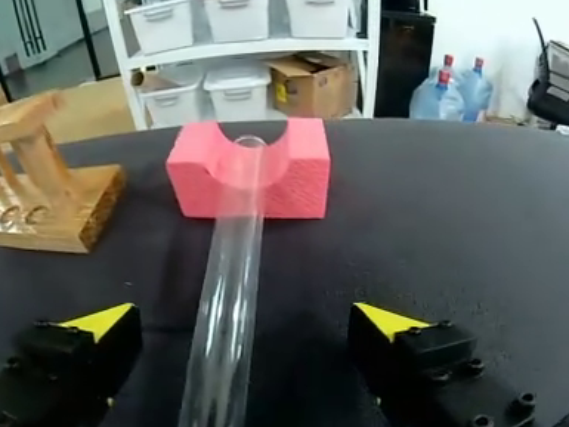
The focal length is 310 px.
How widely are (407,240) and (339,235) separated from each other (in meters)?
0.037

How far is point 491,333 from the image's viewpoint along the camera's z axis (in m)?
0.114

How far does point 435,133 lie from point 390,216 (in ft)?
0.393

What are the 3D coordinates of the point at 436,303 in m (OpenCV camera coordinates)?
(0.071, 0.042, 0.129)

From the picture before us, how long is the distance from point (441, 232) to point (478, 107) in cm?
192.9

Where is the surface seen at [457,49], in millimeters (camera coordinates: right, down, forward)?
(1171, -1048, 1621)

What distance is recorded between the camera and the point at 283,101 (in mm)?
1462

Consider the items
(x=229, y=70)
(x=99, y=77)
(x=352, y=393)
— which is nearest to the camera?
(x=352, y=393)

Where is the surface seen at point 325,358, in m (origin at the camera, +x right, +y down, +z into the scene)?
(0.017, 0.057, 0.113)

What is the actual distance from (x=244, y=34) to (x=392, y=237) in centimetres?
125.7

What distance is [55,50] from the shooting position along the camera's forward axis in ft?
8.105

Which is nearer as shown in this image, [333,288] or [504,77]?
[333,288]

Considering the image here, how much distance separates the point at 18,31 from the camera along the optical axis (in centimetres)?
216.5

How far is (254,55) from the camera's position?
4.874ft

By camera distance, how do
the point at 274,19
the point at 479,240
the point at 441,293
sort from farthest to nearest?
1. the point at 274,19
2. the point at 479,240
3. the point at 441,293

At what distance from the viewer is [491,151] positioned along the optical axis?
0.730 ft

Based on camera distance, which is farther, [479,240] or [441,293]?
[479,240]

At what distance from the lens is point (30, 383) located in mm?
48

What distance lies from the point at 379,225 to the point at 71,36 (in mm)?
3787

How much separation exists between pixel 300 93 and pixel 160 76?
2.300 ft

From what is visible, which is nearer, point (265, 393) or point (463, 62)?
point (265, 393)

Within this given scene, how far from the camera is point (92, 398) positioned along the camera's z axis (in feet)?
0.205

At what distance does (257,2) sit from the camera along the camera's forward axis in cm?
103.3
